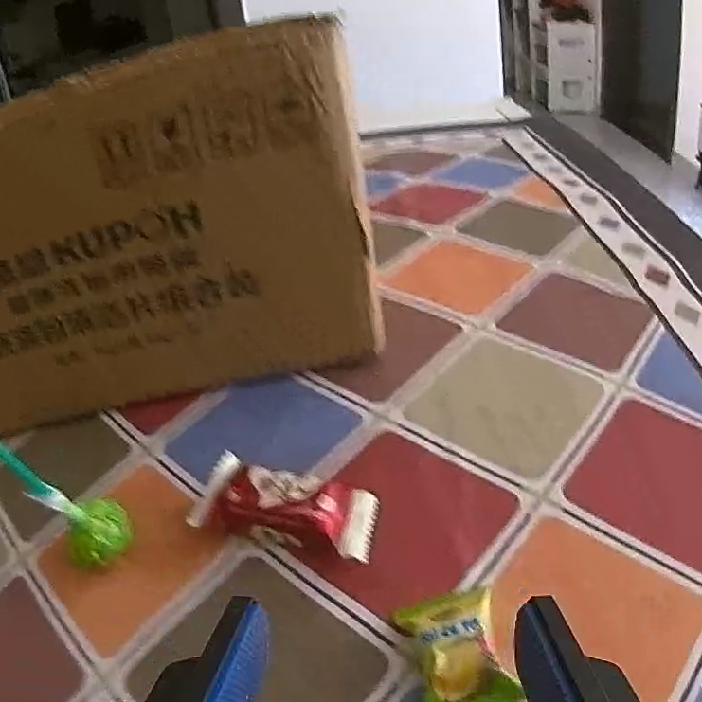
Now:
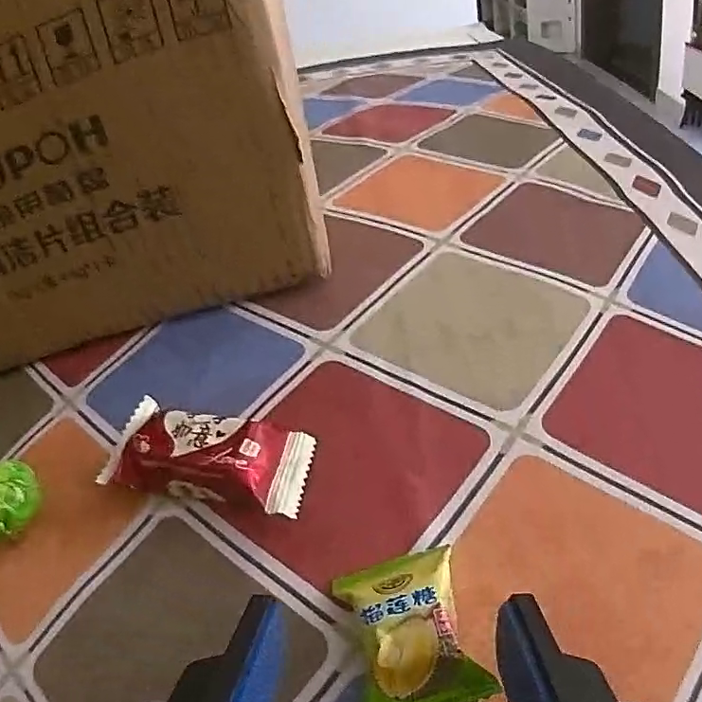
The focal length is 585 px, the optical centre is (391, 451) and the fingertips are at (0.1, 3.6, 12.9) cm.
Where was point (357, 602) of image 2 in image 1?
[416, 628]
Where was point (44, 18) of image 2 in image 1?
[152, 111]
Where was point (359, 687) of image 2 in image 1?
[416, 695]
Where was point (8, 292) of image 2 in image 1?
[94, 347]
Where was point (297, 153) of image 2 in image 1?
[364, 250]
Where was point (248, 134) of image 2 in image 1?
[324, 232]
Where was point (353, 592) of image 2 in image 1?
[413, 620]
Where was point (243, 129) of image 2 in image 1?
[320, 228]
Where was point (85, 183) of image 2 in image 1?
[178, 260]
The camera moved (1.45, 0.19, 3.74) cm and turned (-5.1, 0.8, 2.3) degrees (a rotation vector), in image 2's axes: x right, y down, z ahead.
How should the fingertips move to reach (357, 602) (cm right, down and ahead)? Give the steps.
Same point in image 1: (416, 628)
Lens distortion: small
With the camera's turn undone = (416, 628) rotated by (5.1, -0.8, -2.3) degrees = (413, 571)
Shift in x = 413 - 357 = 56 px
Pixels from centre = 413 - 391 = 22 px
Depth = (focal length * move right - pixels from centre * move ahead) / shift = (585 * 1.45 - 22 * 3.74) / 56 = (848.25 - 82.28) / 56 = 765.97 / 56 = 13.7 cm
Right of the camera = (x - centre x) * depth / focal length = (357 - 391) * 13.7 / 585 = -0.8 cm
Down from the camera = (y - centre y) * depth / focal length = (602 - 451) * 13.7 / 585 = 3.5 cm
Offset = (right, down, depth) - fingertips = (-0.8, 3.5, 13.7) - (0.1, 3.6, 12.9) = (-0.9, -0.1, 0.8) cm
Is that point where the fingertips would close? maybe
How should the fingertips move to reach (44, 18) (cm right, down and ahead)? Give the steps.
Same point in image 1: (152, 111)
Lens distortion: too large to triangulate
Estimated depth ≈ 11.6 cm
Right of the camera ≈ -10.5 cm
Down from the camera ≈ -13.1 cm
Offset = (right, down, depth) - fingertips = (-10.5, -13.1, 11.6) - (0.1, 3.6, 12.9) = (-10.6, -16.7, -1.3) cm
Is that point where the fingertips would close? no
